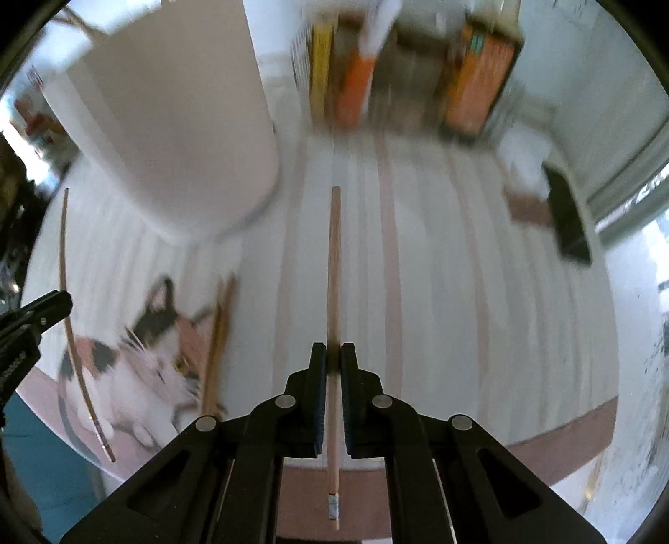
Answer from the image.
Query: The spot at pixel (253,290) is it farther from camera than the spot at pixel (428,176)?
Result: no
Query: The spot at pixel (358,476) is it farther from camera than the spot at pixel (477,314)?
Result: no
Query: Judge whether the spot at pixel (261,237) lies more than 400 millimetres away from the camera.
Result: no
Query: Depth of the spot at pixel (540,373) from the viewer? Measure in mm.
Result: around 196 millimetres
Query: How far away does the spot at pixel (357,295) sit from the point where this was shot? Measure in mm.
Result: around 217 millimetres
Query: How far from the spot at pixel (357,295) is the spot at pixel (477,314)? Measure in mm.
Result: around 116 millimetres
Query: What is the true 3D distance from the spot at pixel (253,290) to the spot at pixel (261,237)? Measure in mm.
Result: around 51 millimetres
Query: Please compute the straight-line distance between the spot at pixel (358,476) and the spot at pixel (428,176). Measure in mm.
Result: around 305 millimetres
